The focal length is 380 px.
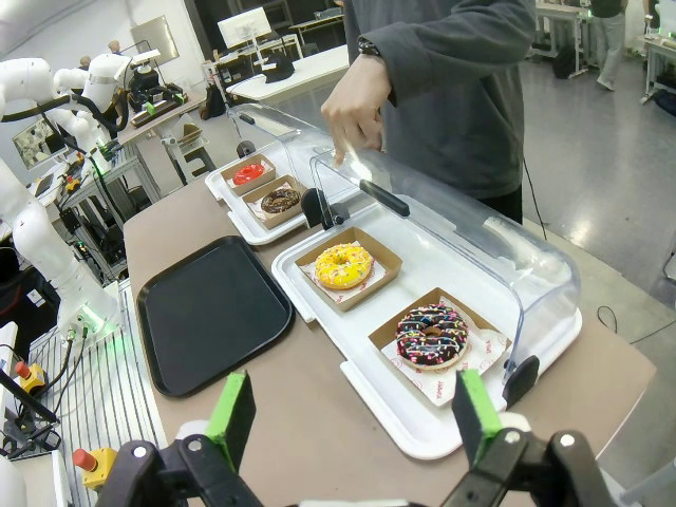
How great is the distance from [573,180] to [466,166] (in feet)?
5.73

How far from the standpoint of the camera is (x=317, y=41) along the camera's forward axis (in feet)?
15.25

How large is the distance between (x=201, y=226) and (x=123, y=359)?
1.265 feet

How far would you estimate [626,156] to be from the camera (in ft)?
6.50

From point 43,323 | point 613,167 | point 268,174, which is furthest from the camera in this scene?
point 613,167

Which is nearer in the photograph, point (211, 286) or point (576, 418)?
point (576, 418)

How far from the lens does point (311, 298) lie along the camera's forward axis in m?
0.60

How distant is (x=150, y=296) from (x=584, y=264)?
168.7 centimetres

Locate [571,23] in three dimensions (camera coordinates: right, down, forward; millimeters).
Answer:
(2418, -2464, 2873)

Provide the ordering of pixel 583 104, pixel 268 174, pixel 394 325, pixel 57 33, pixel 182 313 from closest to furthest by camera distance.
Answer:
pixel 394 325 < pixel 182 313 < pixel 268 174 < pixel 583 104 < pixel 57 33

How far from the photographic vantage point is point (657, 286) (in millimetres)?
1270

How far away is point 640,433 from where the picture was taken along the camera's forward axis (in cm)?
89.9

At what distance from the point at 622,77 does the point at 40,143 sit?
5764 millimetres

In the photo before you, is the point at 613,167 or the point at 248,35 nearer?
the point at 613,167

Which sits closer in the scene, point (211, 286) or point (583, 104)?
point (211, 286)

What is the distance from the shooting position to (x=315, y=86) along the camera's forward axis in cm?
173.7

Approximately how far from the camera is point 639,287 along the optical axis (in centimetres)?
130.2

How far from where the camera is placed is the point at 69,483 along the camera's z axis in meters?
0.57

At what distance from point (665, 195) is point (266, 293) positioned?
2.32 meters

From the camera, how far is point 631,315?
4.013 feet

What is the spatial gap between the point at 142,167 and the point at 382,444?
7.790 ft

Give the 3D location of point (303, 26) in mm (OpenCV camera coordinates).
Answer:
(-464, -3112, 4401)

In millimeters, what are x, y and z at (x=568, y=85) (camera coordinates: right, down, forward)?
(2279, -1748, 3018)
